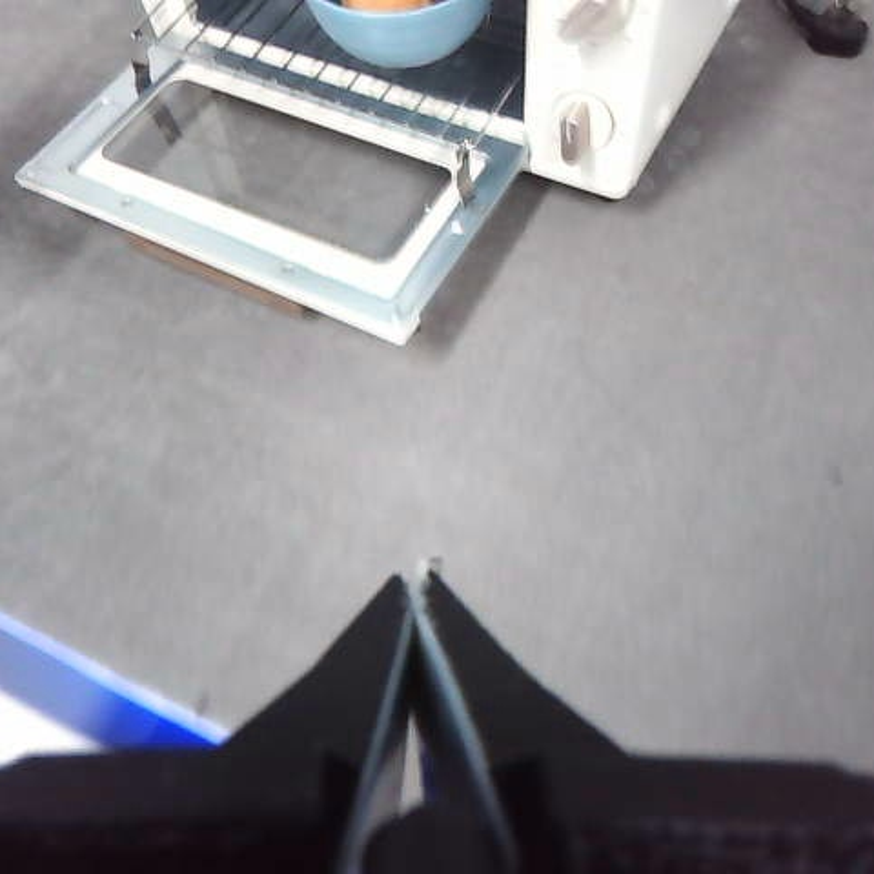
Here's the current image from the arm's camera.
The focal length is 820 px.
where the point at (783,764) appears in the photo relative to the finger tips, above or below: below
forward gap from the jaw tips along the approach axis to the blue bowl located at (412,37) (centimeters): 38
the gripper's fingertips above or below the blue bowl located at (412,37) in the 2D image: below
